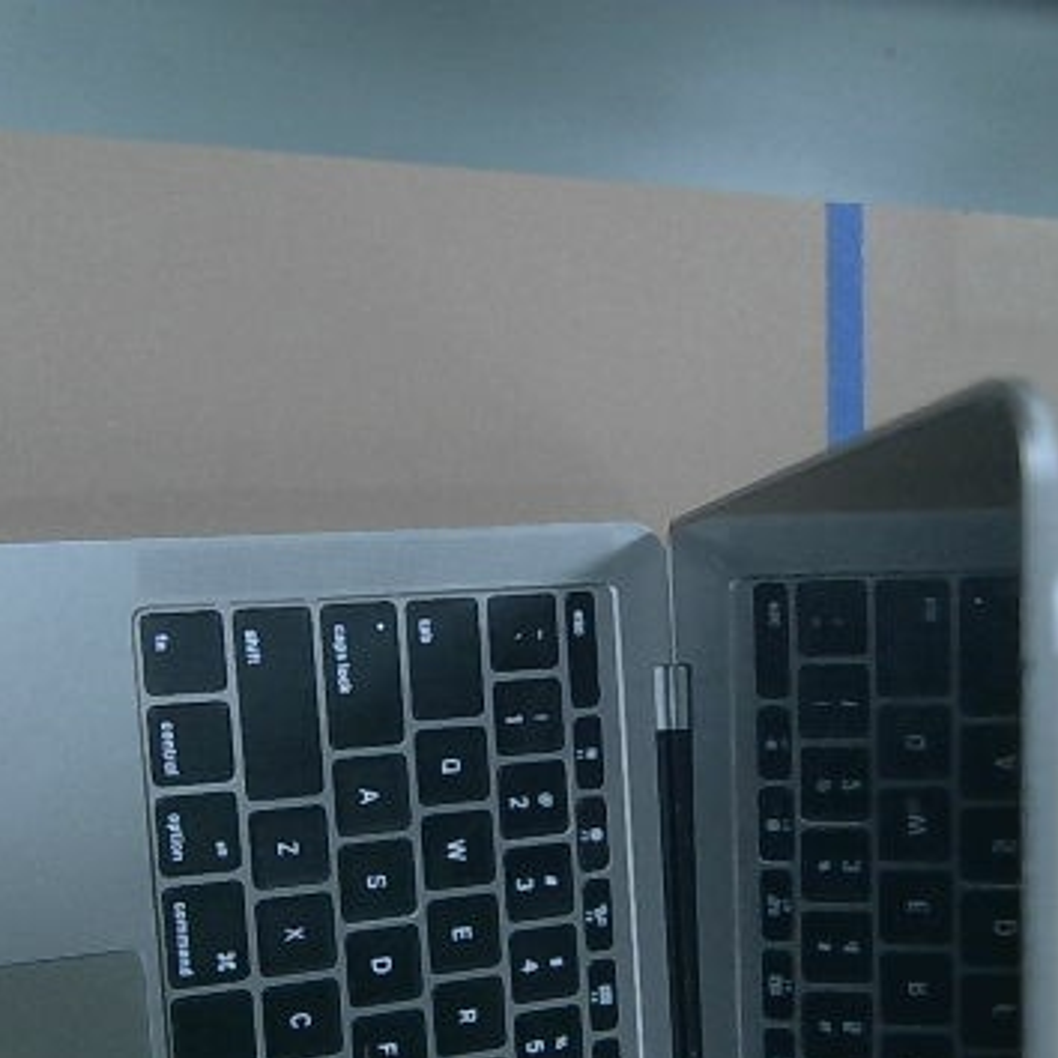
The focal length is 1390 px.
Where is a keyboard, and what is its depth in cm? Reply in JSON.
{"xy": [393, 868], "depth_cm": 32.2}
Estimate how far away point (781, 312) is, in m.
0.347
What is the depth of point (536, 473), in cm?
33.0
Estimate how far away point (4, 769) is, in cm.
29.6
